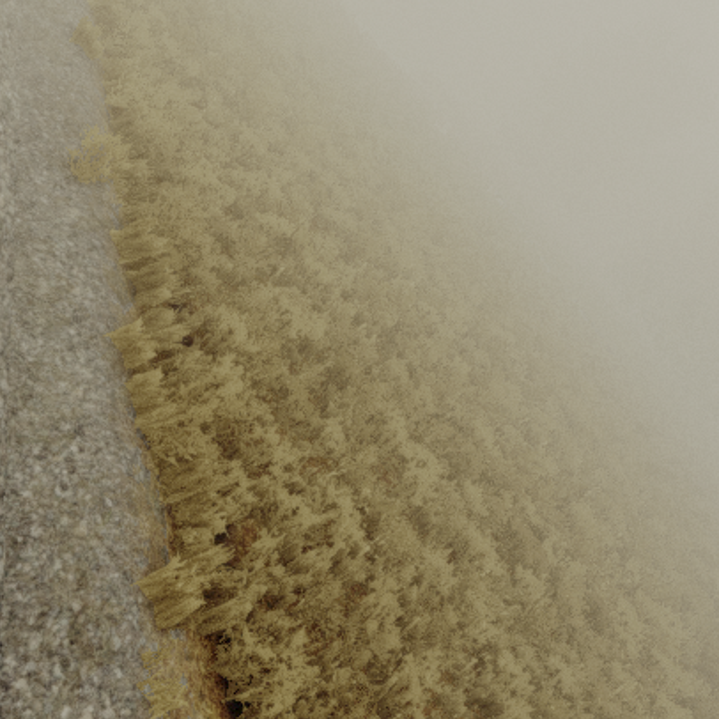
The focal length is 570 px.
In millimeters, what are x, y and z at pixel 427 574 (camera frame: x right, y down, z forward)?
(774, 2315, 6616)

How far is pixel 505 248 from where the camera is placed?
2162 cm

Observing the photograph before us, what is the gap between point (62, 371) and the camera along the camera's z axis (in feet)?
14.1

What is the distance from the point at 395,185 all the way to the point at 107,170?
436 inches

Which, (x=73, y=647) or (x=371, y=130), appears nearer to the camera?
(x=73, y=647)

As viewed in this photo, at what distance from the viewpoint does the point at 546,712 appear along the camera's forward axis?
6.63 meters

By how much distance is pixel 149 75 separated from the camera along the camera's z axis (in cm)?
864

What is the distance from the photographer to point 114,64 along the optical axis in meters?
7.70

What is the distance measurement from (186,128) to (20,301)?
499 centimetres

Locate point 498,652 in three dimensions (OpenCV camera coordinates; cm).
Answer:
(160, 326, 689)

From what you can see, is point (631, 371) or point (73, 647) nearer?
point (73, 647)

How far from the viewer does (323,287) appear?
882 cm

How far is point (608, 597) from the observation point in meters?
10.1

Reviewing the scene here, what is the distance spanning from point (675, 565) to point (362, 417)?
10666 mm

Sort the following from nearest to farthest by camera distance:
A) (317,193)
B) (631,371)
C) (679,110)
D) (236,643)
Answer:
(236,643)
(317,193)
(631,371)
(679,110)

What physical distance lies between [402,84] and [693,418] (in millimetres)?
29479

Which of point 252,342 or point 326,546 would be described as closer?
point 326,546

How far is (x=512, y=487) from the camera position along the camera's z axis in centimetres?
937

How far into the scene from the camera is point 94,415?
4288mm

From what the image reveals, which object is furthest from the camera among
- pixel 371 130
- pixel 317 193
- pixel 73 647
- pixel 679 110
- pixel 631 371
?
pixel 679 110
